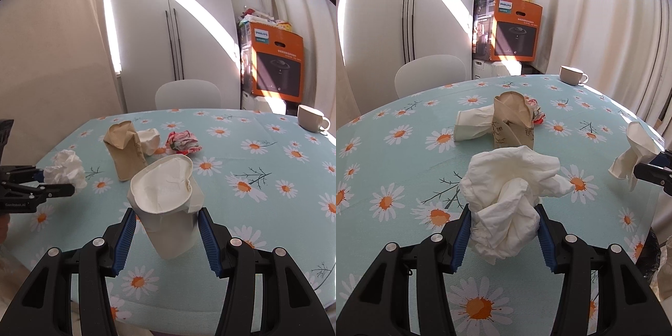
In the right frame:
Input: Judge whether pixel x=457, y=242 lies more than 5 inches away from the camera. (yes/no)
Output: No
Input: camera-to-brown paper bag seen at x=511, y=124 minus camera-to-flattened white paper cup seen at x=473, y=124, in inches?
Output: -1.7 inches
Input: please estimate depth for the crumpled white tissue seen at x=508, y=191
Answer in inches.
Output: 3.7 inches
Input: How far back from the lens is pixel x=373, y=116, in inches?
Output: 11.7 inches
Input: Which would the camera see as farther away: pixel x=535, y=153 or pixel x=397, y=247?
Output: Pixel x=535, y=153
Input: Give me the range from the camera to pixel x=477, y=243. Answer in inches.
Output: 3.9 inches
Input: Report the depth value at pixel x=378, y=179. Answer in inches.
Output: 6.8 inches
